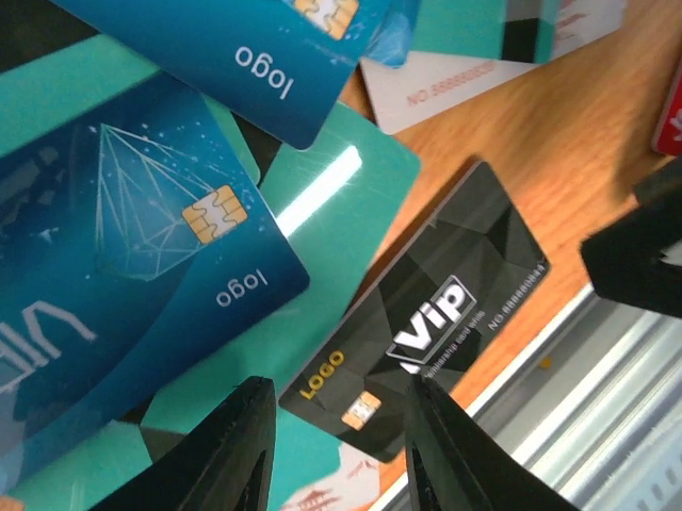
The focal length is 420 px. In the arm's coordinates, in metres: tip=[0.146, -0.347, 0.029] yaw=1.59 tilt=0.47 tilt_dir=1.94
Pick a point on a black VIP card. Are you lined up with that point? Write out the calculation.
Black VIP card: pixel (426, 318)
Spot straight below the gripper: (315, 365)
Offset right in the image ≈ 0.035 m
Offset up in the image ≈ 0.006 m
Image right, in the arm's axes = (cos(yaw), sin(yaw)) = (cos(1.59), sin(1.59)) = (-0.019, 1.000)
Image up, in the arm's axes = (-sin(yaw), cos(yaw)) = (-1.000, -0.019)
Move = offset right · image right + offset up · image up = 0.035 · (-0.019, 1.000) + 0.006 · (-1.000, -0.019) = (-0.007, 0.035) m
Goal = tip + move = (0.146, -0.347) + (-0.007, 0.035) = (0.139, -0.312) m
Length of the move = √((-0.007)² + 0.035²) = 0.036 m
Lined up (within 0.02 m)? 0.036 ≥ 0.02, so no
